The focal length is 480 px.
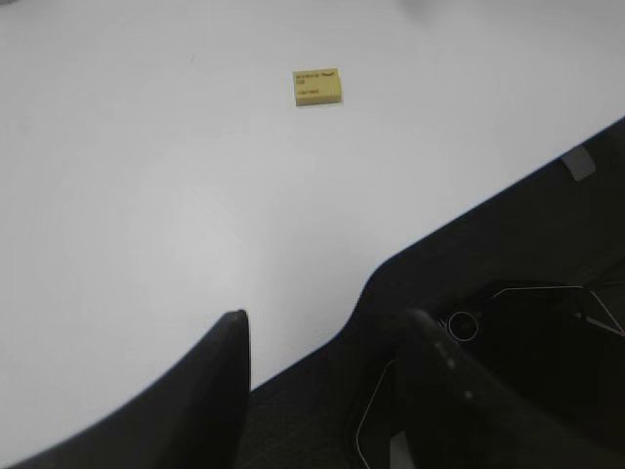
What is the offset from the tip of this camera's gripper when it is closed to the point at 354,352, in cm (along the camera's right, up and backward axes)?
(8.4, -25.0, -88.1)

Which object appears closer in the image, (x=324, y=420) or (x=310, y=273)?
(x=310, y=273)

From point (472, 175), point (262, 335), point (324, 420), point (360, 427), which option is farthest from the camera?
point (324, 420)

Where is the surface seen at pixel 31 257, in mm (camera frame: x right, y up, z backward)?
(-177, -26, -305)

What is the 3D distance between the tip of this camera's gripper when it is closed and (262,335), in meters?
0.180

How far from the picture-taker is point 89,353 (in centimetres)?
28.9

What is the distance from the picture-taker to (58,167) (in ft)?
1.058

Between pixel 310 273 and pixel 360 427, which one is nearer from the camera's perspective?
pixel 310 273

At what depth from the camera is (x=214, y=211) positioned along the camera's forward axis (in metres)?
0.314

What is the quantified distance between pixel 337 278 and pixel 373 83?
0.141m

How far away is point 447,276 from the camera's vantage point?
104.4cm

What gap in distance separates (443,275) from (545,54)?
74.9cm

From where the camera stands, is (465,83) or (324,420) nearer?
(465,83)

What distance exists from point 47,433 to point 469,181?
0.298m

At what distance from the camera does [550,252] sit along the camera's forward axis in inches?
41.49

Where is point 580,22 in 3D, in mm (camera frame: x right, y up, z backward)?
(196, 141, -353)

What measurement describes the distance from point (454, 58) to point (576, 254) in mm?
873

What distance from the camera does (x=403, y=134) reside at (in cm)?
32.9

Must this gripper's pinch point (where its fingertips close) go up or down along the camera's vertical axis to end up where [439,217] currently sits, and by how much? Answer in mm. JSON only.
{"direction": "up", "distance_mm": 31}

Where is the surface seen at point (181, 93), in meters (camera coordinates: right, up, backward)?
(-0.092, 0.087, -0.338)

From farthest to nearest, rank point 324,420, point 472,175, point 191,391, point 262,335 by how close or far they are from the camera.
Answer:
point 324,420
point 472,175
point 262,335
point 191,391

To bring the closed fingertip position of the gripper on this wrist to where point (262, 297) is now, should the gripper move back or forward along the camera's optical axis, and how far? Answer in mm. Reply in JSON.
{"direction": "forward", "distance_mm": 178}

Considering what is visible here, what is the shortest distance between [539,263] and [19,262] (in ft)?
3.305

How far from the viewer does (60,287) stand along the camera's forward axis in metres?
0.300

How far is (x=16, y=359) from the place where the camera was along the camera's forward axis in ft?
0.946

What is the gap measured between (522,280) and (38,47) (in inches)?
37.98

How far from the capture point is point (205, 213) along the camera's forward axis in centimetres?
31.4
